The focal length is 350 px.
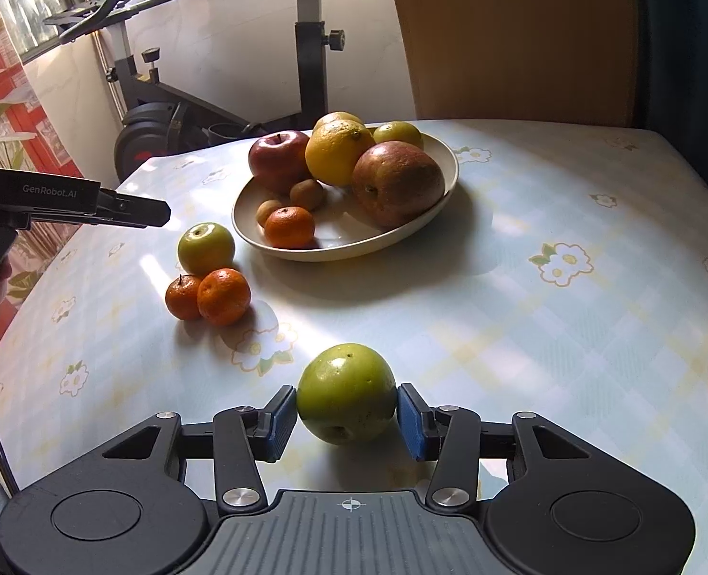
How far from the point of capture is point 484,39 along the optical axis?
13.27 inches

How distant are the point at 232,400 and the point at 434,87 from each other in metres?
0.43

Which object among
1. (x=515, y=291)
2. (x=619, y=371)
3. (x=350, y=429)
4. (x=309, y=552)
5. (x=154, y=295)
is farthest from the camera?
(x=154, y=295)

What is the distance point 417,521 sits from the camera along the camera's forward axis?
0.05 metres

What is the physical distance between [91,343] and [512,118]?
55.5 centimetres

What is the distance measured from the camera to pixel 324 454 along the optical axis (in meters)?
0.16

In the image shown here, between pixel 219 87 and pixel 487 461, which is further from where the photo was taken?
pixel 219 87

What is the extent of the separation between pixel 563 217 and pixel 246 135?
631 millimetres

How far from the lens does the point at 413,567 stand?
3.9cm

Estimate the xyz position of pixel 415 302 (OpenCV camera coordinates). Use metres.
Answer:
(0.038, 0.009, 0.219)

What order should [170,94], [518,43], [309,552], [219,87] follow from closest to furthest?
[309,552] → [518,43] → [170,94] → [219,87]

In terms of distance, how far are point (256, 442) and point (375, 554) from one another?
58 millimetres

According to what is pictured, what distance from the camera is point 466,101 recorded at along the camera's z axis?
0.41 meters

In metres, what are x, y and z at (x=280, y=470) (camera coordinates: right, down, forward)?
(-0.038, 0.093, 0.162)

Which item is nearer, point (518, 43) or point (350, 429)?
point (350, 429)

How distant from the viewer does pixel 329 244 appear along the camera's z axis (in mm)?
269

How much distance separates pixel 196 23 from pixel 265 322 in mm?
1197

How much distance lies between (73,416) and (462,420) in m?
0.30

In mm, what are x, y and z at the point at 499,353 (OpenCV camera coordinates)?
(79, 35, 181)

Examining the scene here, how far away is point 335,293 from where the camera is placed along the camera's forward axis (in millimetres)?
239

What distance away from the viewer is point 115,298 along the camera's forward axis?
30.5 cm

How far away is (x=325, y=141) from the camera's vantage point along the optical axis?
25.7 cm
